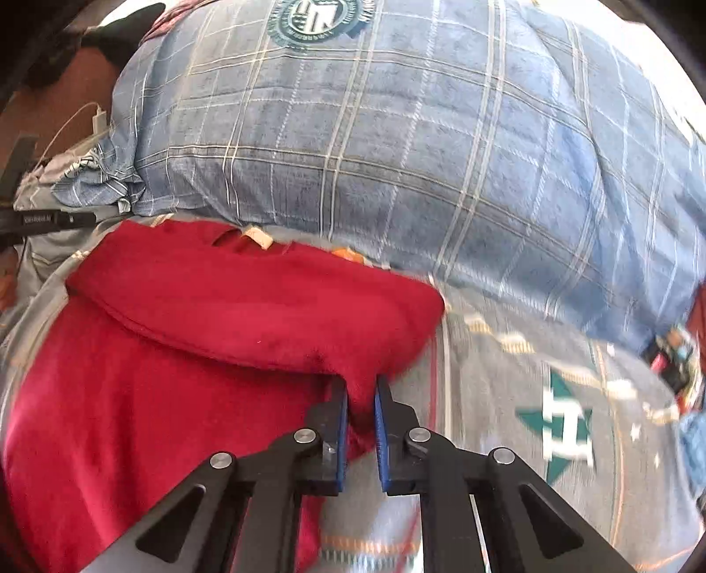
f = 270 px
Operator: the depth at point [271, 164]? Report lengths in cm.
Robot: Close to 30.2 cm.
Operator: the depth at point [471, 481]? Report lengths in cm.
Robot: Close to 5.5 cm.
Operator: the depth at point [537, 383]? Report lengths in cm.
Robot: Close to 17.5 cm.
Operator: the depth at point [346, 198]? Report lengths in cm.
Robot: Close to 29.8 cm.
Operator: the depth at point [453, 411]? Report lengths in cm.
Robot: Close to 15.6 cm.
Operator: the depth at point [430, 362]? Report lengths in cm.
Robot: Close to 18.9 cm.
